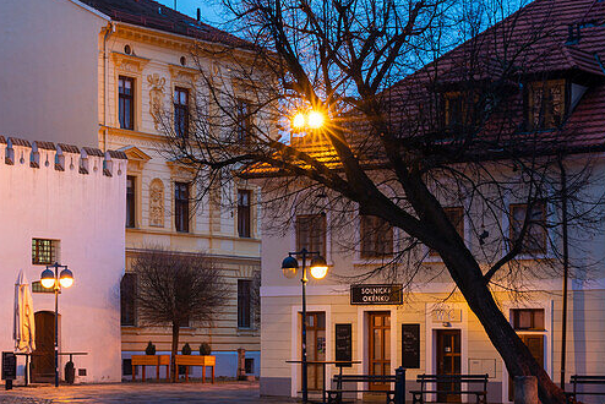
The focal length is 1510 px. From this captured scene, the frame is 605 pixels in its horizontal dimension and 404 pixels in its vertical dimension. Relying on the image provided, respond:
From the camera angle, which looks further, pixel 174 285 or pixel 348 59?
pixel 174 285

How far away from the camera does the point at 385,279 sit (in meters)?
39.7

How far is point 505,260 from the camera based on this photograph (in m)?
32.2

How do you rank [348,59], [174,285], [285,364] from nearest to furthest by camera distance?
[348,59]
[285,364]
[174,285]

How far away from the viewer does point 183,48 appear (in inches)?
2345

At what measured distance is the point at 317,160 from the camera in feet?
114

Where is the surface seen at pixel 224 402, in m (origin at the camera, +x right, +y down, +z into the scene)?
(-1.95, 5.01, 37.90)

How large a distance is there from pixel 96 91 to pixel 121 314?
8.33 m

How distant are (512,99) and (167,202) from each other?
2565 centimetres

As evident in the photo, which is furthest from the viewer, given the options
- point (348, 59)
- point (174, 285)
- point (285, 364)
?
point (174, 285)

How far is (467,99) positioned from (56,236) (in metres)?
21.5

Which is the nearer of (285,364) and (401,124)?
(401,124)

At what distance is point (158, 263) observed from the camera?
184 feet

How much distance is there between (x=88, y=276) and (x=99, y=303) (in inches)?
40.0

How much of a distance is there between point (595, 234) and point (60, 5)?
2713 cm

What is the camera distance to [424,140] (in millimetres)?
33438

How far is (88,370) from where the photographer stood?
2044 inches

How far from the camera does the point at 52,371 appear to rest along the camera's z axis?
51.8 meters

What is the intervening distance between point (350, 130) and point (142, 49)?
898 inches

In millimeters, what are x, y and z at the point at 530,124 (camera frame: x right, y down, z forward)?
(5451, -1858, 36102)

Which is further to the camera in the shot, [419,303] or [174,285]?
[174,285]

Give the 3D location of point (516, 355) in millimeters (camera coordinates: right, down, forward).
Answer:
(4687, 3370, 33296)

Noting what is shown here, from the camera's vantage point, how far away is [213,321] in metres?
59.6
